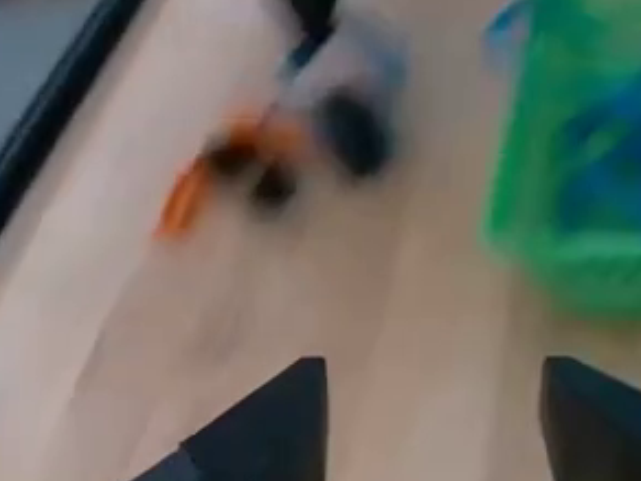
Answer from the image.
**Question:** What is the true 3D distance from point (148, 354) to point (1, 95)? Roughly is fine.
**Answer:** As the crow flies, point (148, 354) to point (1, 95) is 276 centimetres.

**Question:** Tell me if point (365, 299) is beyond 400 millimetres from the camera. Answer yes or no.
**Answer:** no

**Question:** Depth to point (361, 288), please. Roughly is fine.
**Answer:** Along the camera's viewing axis, point (361, 288) is 29 centimetres out.

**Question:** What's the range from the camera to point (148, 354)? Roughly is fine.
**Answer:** Relative to the camera, point (148, 354) sits at a depth of 32 centimetres.

